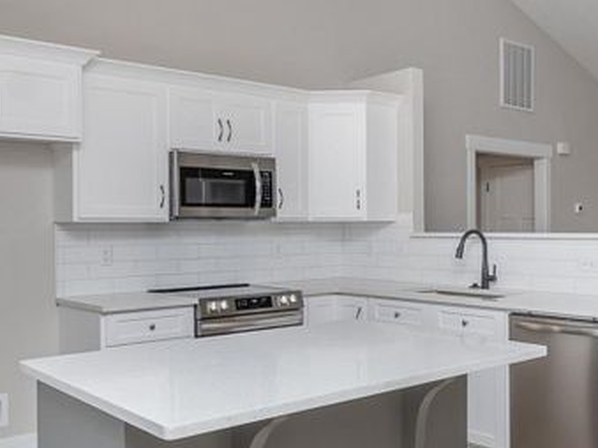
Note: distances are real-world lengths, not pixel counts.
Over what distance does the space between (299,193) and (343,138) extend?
0.50 metres

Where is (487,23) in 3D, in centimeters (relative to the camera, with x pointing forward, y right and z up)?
(690, 182, 191)

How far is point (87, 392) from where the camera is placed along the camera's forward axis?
6.04 feet

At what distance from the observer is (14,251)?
4.21 meters

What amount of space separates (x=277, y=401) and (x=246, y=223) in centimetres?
357

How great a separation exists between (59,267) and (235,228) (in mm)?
1257

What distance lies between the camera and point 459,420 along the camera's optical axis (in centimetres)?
254

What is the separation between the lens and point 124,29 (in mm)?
4736

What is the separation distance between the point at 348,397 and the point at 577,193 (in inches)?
264

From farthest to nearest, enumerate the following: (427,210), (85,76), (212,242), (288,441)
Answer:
(427,210), (212,242), (85,76), (288,441)

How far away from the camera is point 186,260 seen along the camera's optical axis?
4.92m

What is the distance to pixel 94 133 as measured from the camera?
417 cm

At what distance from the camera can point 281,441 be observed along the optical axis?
207 centimetres

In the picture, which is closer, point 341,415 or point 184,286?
point 341,415

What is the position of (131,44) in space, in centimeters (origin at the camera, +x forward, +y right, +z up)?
(476, -103, 112)

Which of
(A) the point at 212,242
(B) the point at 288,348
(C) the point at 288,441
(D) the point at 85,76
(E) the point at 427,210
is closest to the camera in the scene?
(C) the point at 288,441

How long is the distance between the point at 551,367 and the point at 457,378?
4.18 feet

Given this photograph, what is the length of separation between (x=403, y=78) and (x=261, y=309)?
212cm

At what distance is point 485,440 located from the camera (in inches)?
151

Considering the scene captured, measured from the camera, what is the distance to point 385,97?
530 centimetres

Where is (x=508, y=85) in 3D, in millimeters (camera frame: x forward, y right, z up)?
(7000, 2066, 1345)

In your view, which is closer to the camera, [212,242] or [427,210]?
[212,242]

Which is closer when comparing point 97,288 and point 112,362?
point 112,362
